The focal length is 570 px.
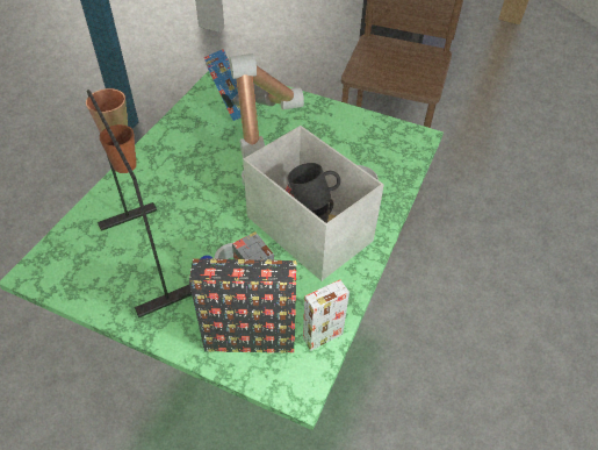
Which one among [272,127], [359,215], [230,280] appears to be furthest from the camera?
[272,127]

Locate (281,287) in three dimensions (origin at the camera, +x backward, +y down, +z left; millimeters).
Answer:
(-1126, 124, 35)

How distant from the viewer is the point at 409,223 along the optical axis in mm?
2531

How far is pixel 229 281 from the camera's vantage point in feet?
3.65

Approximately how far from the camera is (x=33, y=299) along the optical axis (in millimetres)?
1415

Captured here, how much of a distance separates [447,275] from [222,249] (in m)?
1.21

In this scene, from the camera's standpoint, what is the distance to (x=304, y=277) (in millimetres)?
1471

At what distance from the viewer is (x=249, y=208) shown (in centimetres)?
156.6

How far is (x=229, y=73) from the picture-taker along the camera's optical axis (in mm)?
1733

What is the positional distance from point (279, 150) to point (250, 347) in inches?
20.72

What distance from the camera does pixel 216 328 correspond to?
4.091ft

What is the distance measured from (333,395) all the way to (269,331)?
85.0cm

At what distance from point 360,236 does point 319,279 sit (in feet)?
0.50

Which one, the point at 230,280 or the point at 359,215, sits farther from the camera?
the point at 359,215

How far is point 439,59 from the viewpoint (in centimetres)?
257.1

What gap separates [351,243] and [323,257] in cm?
10.7

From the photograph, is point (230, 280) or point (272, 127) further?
point (272, 127)

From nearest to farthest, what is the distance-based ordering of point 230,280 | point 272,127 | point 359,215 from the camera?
point 230,280, point 359,215, point 272,127

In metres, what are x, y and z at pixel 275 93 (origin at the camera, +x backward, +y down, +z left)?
(-1.583, -0.367, 0.065)

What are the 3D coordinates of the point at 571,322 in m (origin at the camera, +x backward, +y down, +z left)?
(-2.212, 0.383, -1.071)

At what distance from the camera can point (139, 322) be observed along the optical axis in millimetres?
1375

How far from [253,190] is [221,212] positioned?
0.569 feet
